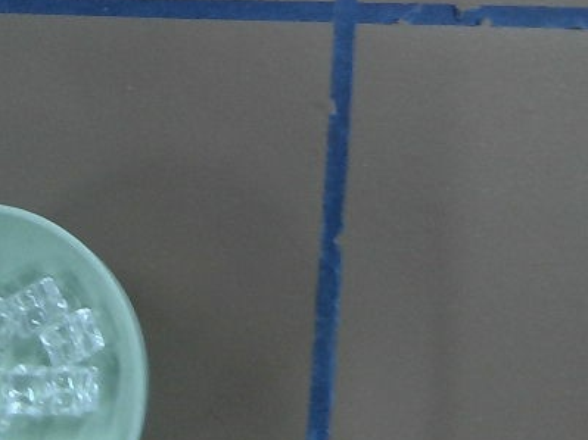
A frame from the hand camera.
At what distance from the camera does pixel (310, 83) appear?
306 mm
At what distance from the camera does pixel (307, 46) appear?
308 mm
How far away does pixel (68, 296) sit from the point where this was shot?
301 mm
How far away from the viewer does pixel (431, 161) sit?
300 mm
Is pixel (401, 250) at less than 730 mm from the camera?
yes
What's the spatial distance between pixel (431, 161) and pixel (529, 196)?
43 mm
